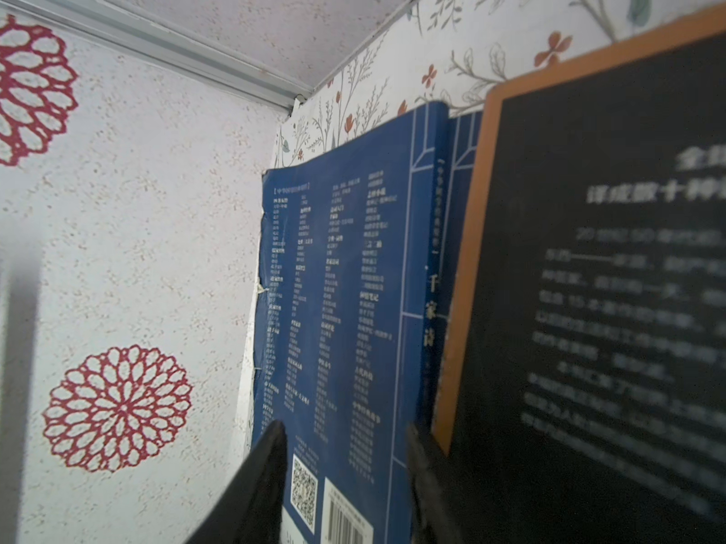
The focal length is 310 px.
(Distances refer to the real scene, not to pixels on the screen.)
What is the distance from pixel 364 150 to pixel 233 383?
1.593 ft

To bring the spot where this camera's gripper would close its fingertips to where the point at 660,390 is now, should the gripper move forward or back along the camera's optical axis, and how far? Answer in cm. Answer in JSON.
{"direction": "back", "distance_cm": 2.9}

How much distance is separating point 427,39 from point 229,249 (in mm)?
397

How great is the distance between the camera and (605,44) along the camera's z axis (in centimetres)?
11.7

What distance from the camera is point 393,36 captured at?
8.92 inches

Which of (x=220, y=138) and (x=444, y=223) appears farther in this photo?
(x=220, y=138)

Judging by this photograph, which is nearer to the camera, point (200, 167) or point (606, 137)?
point (606, 137)

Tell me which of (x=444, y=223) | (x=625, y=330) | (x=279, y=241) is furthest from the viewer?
(x=279, y=241)

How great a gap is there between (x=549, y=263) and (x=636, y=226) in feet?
0.061

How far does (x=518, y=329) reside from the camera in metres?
0.089

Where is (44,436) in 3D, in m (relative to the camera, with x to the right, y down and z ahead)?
(-0.416, 0.200, 0.375)

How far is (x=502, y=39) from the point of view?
151 mm

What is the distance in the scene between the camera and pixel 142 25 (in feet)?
1.164

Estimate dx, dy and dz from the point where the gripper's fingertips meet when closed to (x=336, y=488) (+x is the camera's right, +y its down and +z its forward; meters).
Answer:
(-0.007, 0.042, 0.042)

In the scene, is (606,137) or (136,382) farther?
(136,382)

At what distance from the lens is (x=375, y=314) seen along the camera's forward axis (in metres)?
0.124

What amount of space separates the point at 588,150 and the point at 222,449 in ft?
1.984

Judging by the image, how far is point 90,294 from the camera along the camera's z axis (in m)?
0.387

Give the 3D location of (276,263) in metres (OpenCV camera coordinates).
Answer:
(-0.057, -0.005, 0.193)

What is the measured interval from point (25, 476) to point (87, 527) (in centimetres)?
11.1

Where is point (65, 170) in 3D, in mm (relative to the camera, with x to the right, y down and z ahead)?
(-375, -119, 358)

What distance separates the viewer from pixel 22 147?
334 mm

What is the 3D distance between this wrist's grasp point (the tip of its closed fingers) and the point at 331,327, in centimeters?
5.8

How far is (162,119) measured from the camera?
40.8cm

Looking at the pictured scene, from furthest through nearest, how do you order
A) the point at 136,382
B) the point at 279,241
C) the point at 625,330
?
1. the point at 136,382
2. the point at 279,241
3. the point at 625,330

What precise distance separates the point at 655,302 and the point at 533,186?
38mm

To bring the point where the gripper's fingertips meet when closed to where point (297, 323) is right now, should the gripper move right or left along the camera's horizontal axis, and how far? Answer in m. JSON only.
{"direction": "left", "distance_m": 0.033}
